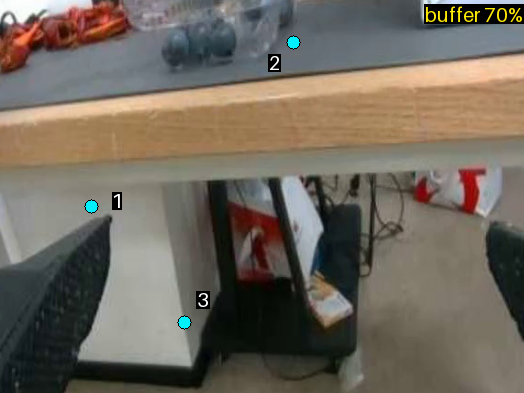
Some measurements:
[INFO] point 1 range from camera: 116 cm
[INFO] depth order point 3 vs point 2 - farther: point 3
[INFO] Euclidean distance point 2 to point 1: 95 cm
